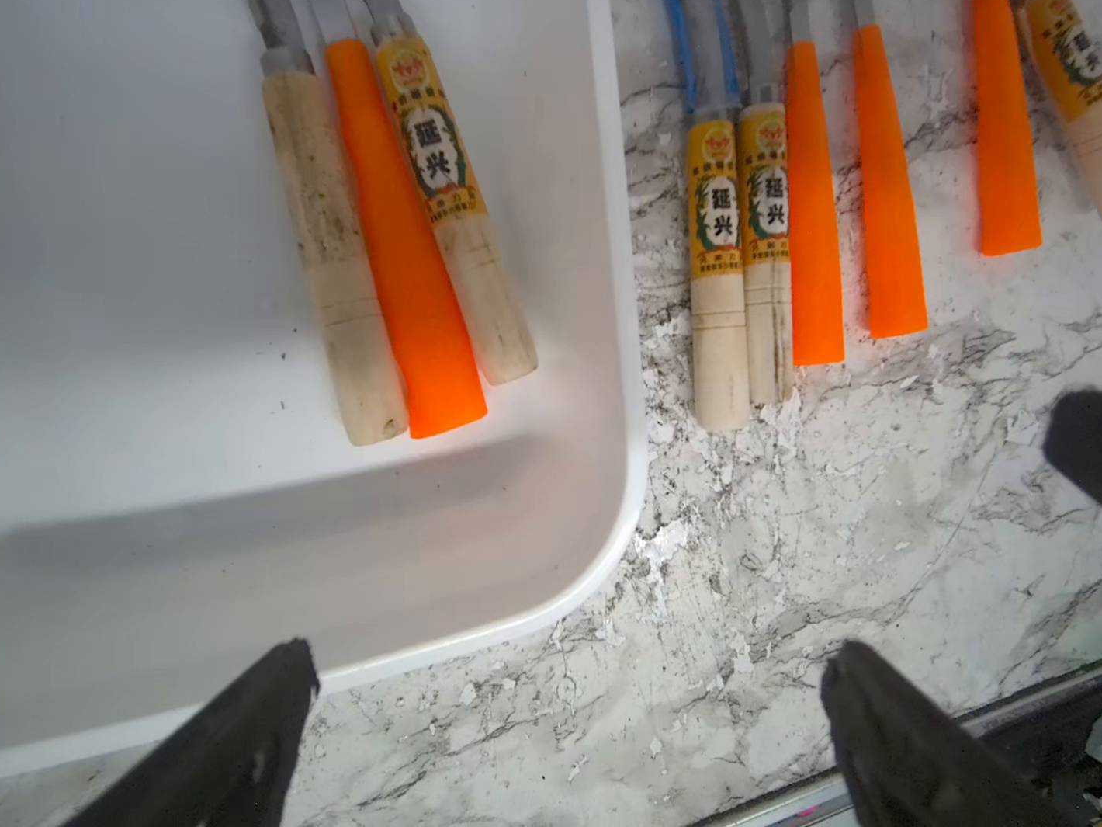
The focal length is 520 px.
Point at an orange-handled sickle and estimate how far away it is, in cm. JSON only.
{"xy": [420, 307], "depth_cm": 19.9}
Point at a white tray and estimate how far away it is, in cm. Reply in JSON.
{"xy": [98, 505], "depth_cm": 19.3}
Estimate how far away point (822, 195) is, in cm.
25.2
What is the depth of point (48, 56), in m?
0.18
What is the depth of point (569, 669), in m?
0.25
